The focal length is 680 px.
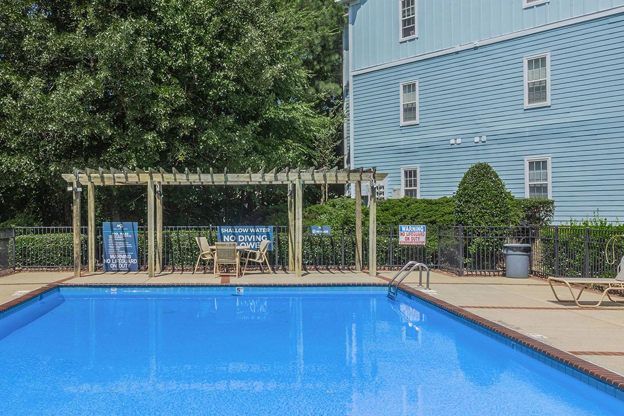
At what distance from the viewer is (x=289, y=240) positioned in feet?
59.4

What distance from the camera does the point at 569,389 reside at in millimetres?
7564

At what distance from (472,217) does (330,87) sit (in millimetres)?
18865

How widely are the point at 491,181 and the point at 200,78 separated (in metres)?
9.41

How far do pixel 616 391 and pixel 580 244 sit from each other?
1021 centimetres

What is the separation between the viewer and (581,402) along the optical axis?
7204 mm

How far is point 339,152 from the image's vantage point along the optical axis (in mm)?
36602

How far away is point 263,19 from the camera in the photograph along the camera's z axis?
23016 millimetres

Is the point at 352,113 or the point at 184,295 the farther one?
the point at 352,113

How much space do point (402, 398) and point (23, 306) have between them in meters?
8.05

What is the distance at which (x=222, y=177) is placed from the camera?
17090 millimetres

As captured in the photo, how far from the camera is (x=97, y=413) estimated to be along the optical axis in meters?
6.54

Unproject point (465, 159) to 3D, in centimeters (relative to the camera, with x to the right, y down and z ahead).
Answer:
(471, -153, 2261)

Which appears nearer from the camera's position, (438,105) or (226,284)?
(226,284)

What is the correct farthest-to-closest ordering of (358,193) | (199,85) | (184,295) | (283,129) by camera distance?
1. (283,129)
2. (199,85)
3. (358,193)
4. (184,295)

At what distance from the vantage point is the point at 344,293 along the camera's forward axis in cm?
1533

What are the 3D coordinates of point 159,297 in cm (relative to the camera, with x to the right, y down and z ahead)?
(-342, 200, 1476)

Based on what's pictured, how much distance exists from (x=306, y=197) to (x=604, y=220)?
572 inches

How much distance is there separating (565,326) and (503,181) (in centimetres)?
1194

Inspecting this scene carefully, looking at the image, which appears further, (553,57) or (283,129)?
(283,129)

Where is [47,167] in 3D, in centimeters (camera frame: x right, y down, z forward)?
(-832, -129, 2035)

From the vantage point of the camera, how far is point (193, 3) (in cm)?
2083

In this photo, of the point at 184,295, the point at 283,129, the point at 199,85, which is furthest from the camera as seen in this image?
the point at 283,129
